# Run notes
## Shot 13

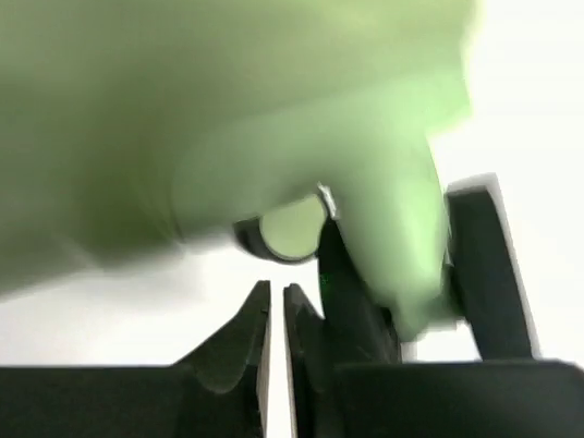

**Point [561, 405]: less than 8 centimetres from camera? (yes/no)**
Yes.

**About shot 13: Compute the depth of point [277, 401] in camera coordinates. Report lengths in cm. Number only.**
11.1

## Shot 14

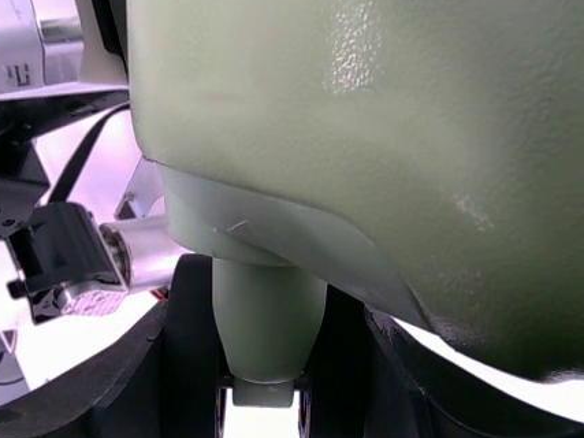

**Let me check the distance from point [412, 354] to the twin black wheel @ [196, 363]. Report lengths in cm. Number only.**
4.5

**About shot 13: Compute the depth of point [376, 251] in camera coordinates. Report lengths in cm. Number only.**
10.1

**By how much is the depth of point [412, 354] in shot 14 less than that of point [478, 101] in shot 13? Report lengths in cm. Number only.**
24.2

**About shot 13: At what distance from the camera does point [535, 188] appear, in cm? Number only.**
36.3

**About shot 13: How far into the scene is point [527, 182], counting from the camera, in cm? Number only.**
36.1

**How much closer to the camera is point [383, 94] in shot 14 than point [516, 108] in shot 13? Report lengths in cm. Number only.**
28.8

